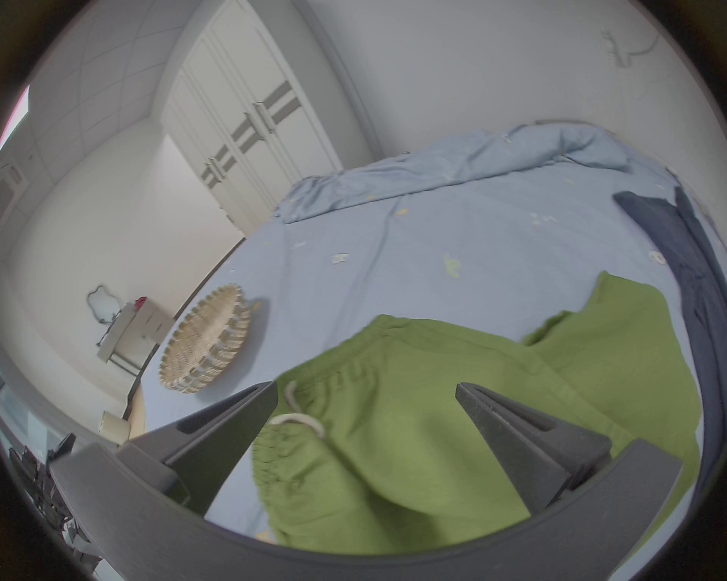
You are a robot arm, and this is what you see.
How much extra distance from the camera does the spot at [428, 345] have compared with the spot at [471, 390]? (Unit: cm) Answer in JSON.
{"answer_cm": 11.2}
What distance is the spot at [309, 206] from the camera at? (Unit: cm) Answer in JSON.
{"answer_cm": 75.8}
closest to cam between the spot at [375, 282] and the spot at [190, 210]? Answer in JSON.
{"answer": "spot at [375, 282]"}
Report the depth value at the spot at [491, 183]. (Unit: cm) Answer in JSON.
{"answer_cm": 38.8}
distance camera the spot at [341, 294]
(Unit: cm) Answer in JSON.
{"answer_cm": 33.5}
How far is it from the spot at [341, 294] over to the spot at [471, 390]? (Unit: cm) Answer in JSON.
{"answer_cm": 27.4}
